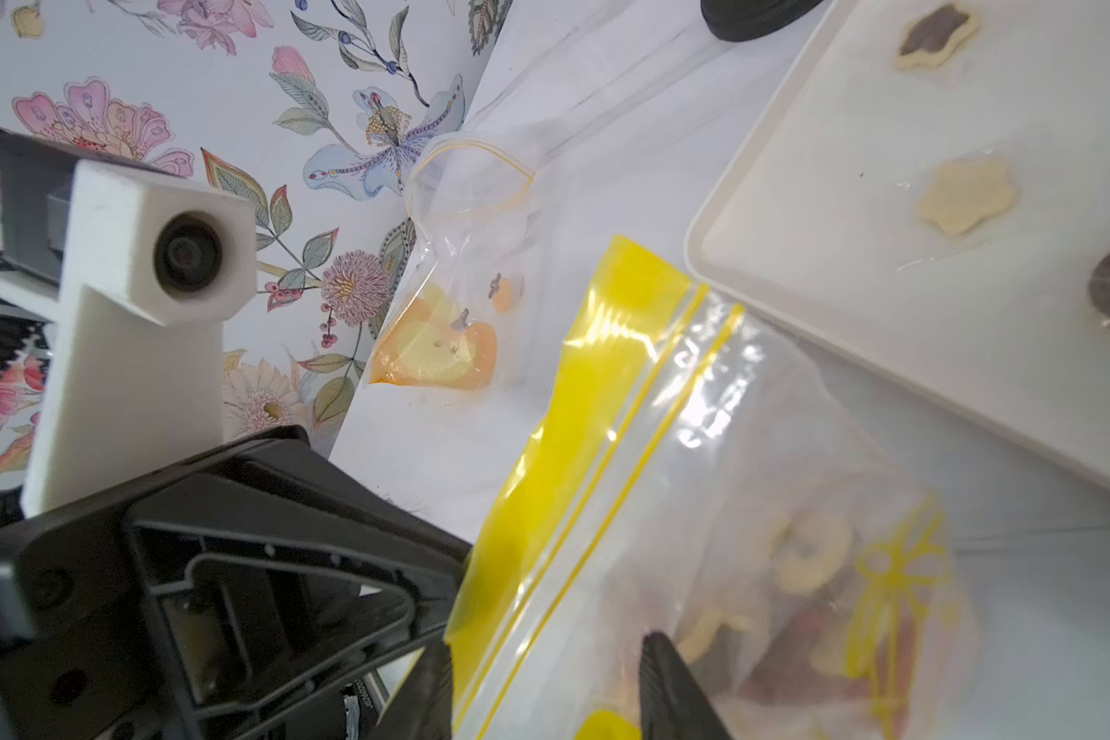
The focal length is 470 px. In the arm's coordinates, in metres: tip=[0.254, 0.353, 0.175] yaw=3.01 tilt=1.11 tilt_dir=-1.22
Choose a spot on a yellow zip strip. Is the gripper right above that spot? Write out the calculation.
Yellow zip strip: pixel (734, 315)
Going straight down, the gripper lands at: (799, 668)
Offset right in the picture ≈ 0.051 m (measured in the arm's xy plane; from this camera angle, the point appears left of the landing spot)
Offset up in the picture ≈ 0.057 m
Picture right, in the arm's axes = (cos(yaw), sin(yaw)) = (cos(3.01), sin(3.01)) = (-0.991, 0.131)
Picture up, in the arm's axes = (-sin(yaw), cos(yaw)) = (-0.131, -0.991)
Move = offset right × picture right + offset up × picture up = 0.051 × (-0.991, 0.131) + 0.057 × (-0.131, -0.991) = (-0.058, -0.050) m
Target = tip + move = (0.254, 0.353) + (-0.058, -0.050) = (0.196, 0.303) m
Length of the move = √((-0.058)² + (-0.050)²) = 0.077 m
Lined up (within 0.02 m)? 0.077 ≥ 0.02, so no
